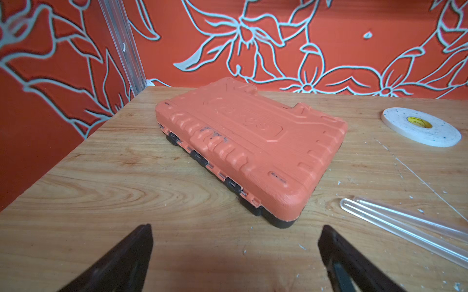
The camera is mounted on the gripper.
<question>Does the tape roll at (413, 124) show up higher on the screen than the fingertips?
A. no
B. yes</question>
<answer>B.</answer>
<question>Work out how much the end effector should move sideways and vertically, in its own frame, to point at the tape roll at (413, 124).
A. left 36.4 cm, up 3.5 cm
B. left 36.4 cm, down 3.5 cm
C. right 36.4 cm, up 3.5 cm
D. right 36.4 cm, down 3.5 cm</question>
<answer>D.</answer>
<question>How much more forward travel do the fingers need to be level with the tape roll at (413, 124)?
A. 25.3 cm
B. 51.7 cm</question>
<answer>A.</answer>
